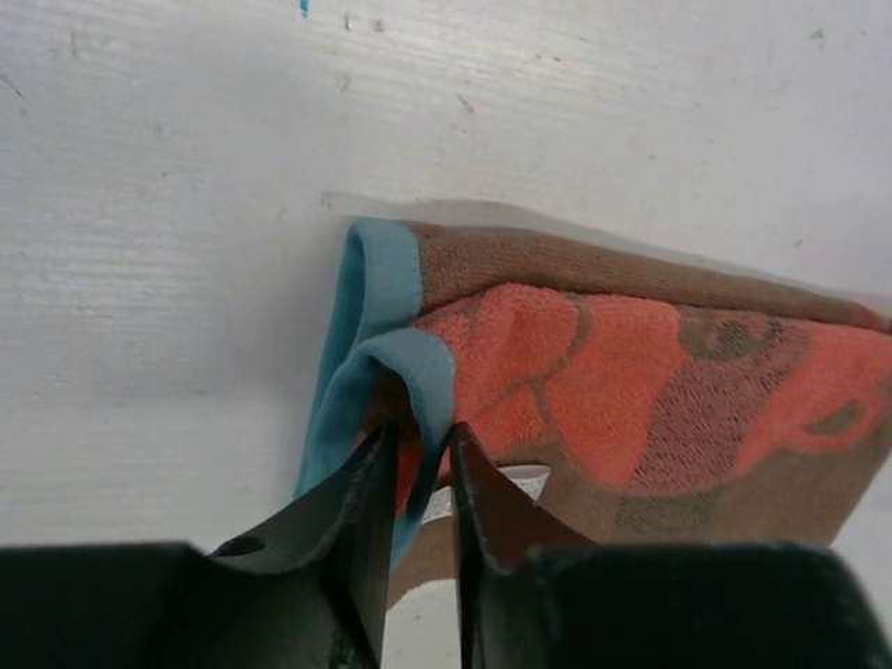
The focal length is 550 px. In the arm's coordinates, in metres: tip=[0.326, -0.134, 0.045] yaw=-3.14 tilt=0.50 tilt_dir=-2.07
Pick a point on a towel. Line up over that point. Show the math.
Towel: at (686, 403)
Spot straight below the gripper: (418, 411)
Gap right in the picture ≈ 0.101 m
Gap up in the picture ≈ -0.018 m
Picture right, in the arm's axes = (cos(yaw), sin(yaw)) = (cos(-3.14), sin(-3.14)) = (-1.000, -0.002)
Picture up, in the arm's axes = (-sin(yaw), cos(yaw)) = (0.002, -1.000)
Move = gap right × picture right + gap up × picture up = 0.101 × (-1.000, -0.002) + (-0.018) × (0.002, -1.000) = (-0.101, 0.018) m
Goal = tip + move = (0.326, -0.134) + (-0.101, 0.018) = (0.225, -0.116) m
Distance to move = √((-0.101)² + 0.018²) = 0.103 m
Already lined up (within 0.02 m)? 0.103 ≥ 0.02, so no
